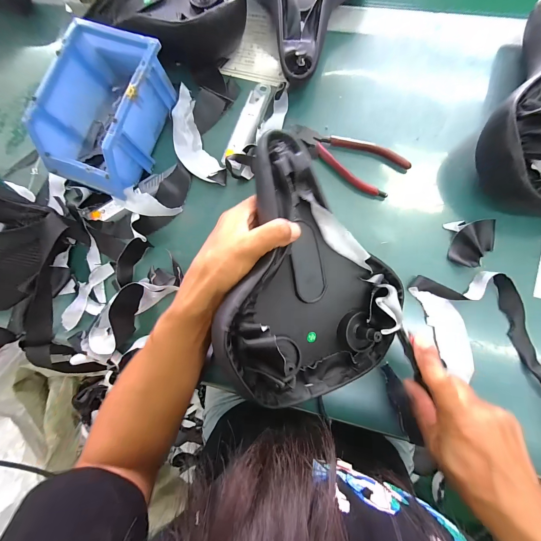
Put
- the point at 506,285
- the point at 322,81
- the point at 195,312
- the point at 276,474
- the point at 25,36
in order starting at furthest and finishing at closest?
the point at 25,36 > the point at 322,81 > the point at 506,285 > the point at 195,312 > the point at 276,474

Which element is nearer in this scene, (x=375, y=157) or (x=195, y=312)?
(x=195, y=312)

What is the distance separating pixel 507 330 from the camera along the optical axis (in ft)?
0.96

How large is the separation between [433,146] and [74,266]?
0.49 metres

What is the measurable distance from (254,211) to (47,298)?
0.30 metres

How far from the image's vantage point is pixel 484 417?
202mm

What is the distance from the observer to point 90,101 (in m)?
0.36

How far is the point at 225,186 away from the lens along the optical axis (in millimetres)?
346

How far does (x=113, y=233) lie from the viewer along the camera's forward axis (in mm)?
351

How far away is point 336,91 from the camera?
1.151 feet

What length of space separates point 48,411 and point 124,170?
2.349ft

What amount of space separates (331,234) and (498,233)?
215 millimetres

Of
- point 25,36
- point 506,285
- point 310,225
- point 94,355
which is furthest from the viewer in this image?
point 25,36

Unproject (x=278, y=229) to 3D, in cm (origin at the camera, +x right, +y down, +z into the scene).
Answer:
(0.6, -3.2, 20.1)

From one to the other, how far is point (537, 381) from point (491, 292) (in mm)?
103

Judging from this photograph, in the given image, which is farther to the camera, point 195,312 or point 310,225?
point 310,225

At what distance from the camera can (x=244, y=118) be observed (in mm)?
339

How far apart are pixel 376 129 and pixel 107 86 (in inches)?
15.43

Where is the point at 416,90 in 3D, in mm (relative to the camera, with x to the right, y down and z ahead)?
(189, -232, 335)

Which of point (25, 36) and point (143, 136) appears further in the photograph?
point (25, 36)

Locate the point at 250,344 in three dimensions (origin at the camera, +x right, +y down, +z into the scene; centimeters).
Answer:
(-1.5, 5.5, 19.4)

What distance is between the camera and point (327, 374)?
26.6cm

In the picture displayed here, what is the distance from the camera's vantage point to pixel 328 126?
13.53 inches
